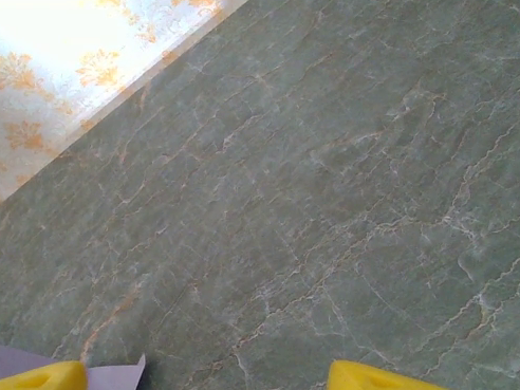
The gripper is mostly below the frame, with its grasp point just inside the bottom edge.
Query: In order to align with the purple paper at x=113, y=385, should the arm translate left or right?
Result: left
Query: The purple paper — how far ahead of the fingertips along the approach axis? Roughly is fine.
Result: ~16 centimetres
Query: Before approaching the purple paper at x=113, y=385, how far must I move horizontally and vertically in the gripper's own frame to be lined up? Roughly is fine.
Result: 7 centimetres left, 17 centimetres down
